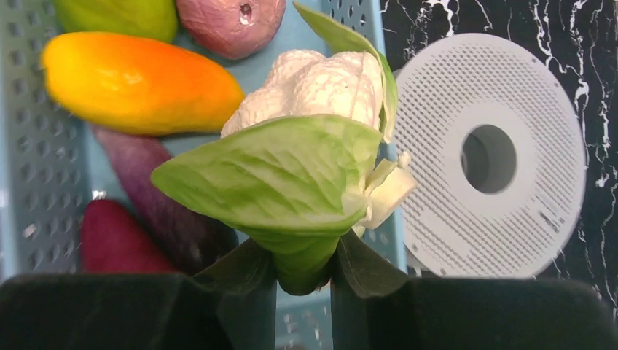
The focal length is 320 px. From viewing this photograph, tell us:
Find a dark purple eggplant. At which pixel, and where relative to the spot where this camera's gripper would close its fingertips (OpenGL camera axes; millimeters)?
[153,211], offset (-98, -2, -51)

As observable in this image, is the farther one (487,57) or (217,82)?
(487,57)

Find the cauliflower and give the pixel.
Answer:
(313,87)

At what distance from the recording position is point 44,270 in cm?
17.2

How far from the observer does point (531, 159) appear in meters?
0.256

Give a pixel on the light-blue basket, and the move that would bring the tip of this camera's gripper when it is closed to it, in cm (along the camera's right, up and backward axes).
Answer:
(29, 146), offset (-14.9, 3.6, -1.9)

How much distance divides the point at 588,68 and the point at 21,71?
1.734ft

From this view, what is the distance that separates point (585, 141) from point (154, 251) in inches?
18.11

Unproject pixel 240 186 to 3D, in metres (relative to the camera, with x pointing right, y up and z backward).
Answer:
(-0.018, -0.002, -0.080)

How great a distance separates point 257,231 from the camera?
0.084 m

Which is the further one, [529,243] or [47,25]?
[529,243]

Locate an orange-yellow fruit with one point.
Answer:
(139,83)

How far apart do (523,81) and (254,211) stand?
0.896ft

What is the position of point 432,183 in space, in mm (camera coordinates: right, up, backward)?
(89, -4, -228)

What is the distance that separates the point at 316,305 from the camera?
0.260 metres

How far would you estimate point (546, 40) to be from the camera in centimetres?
35.4

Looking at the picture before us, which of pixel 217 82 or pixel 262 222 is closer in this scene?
pixel 262 222

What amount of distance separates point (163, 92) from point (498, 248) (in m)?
0.261

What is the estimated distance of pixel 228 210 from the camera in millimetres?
81

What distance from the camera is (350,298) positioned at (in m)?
0.065

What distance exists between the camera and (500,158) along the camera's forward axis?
0.842 feet
